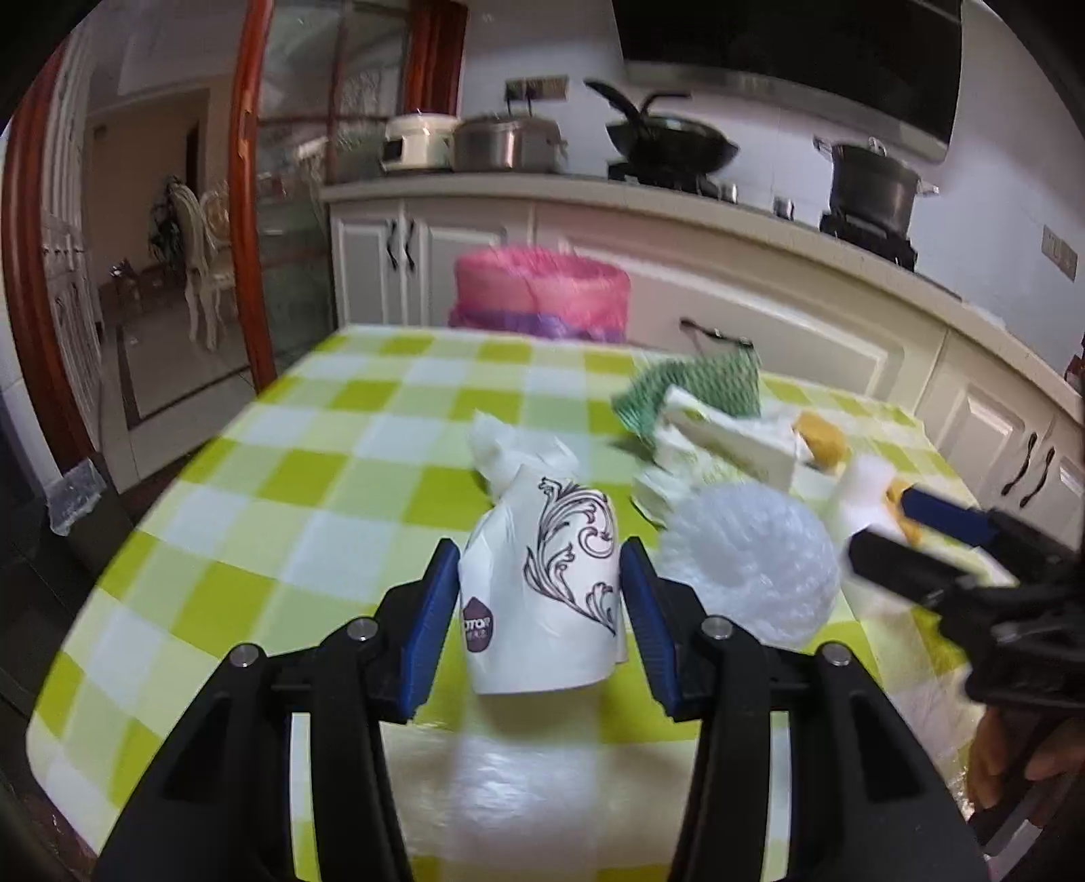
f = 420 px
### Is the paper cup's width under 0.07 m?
yes

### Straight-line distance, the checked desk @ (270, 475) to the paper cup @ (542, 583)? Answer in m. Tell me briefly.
Approximately 0.246 m.

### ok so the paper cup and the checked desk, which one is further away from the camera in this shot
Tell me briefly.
The checked desk.

